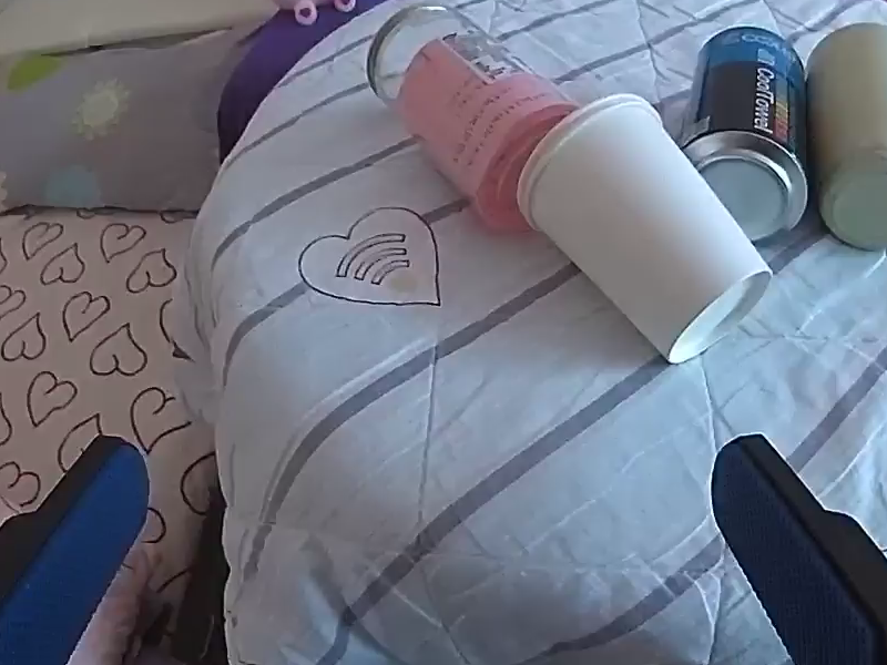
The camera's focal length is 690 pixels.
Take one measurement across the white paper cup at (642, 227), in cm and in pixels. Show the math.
True size ≈ 5.9 cm
Edges: (590, 280), (697, 174)
Apparent size = √((697 - 590)² + (280 - 174)²) = 151 px
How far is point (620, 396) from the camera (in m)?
0.245
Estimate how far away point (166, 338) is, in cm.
85.7
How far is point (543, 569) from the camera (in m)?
0.209
